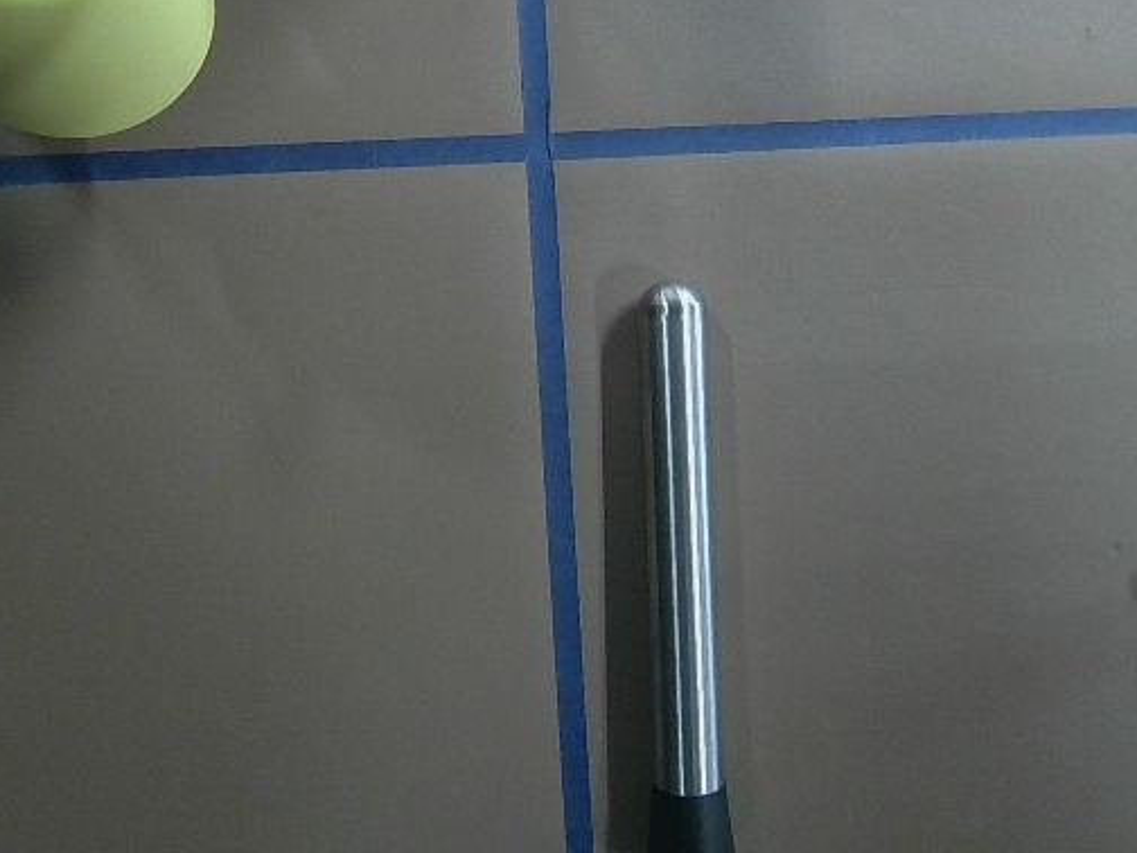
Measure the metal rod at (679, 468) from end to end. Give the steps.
Actual size ≈ 17.3 cm
Edge pixels: (674, 285), (690, 794)
Size in pixels = sqrt((690 - 674)^2 + (794 - 285)^2) = 509 px
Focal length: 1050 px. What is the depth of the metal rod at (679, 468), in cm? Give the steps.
Distance = focal length * actual size / size in pixels = 1050 * 17.3 / 509 = 35.7 cm
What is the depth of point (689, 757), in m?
0.357
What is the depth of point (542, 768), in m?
0.369
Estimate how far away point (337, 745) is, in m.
0.363
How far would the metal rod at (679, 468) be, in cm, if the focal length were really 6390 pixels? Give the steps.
Distance = focal length * actual size / size in pixels = 6390 * 17.3 / 509 = 217.2 cm
